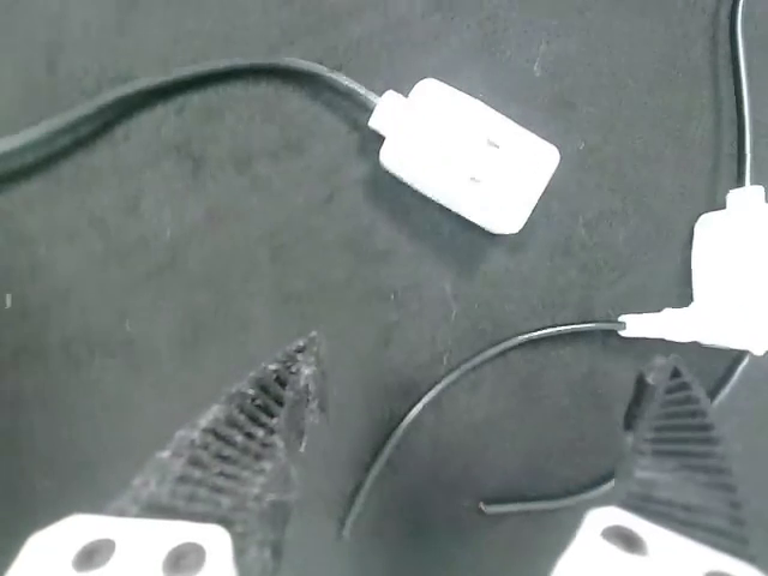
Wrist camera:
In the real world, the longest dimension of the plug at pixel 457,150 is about six centimetres.
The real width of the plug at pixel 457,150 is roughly three centimetres.
